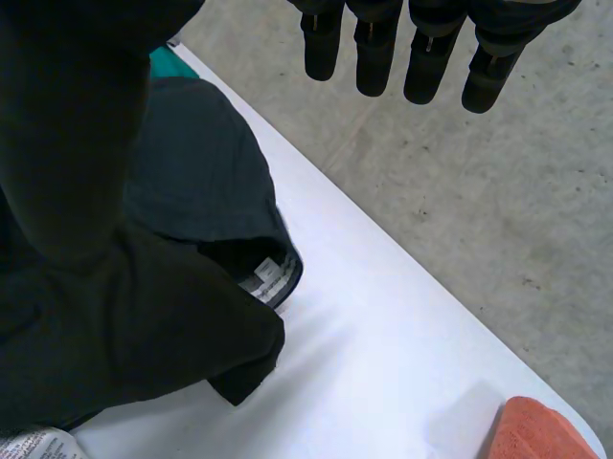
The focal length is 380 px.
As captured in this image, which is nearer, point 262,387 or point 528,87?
point 262,387

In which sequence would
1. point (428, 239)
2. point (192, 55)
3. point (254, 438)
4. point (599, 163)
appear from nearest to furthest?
point (254, 438), point (599, 163), point (428, 239), point (192, 55)

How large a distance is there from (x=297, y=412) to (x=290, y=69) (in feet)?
2.284

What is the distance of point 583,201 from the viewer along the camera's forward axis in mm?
571

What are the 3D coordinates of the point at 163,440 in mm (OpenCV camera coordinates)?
(-84, 129, 225)

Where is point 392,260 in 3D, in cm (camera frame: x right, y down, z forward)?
(15.1, 5.8, 64.0)

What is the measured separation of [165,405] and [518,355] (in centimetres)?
62.2

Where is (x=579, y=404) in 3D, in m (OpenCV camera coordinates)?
(0.451, 0.291, 0.609)

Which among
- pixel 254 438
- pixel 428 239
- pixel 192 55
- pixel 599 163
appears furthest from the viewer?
pixel 192 55

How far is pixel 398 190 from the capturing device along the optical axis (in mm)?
715

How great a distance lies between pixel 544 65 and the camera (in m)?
0.573

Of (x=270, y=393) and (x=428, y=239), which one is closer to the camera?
(x=270, y=393)

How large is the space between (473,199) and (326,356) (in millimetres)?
433

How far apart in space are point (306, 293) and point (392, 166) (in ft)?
1.269

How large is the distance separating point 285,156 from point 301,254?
0.309 meters

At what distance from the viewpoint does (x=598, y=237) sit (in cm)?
56.8

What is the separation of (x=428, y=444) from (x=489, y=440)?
0.351ft

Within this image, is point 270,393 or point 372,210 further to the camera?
point 372,210

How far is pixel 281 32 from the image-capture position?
79.7 centimetres

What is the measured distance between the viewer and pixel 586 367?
59.8 cm

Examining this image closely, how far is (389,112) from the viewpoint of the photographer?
0.704 meters

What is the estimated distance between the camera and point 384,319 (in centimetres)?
47.2

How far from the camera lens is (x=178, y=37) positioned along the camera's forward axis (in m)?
0.947
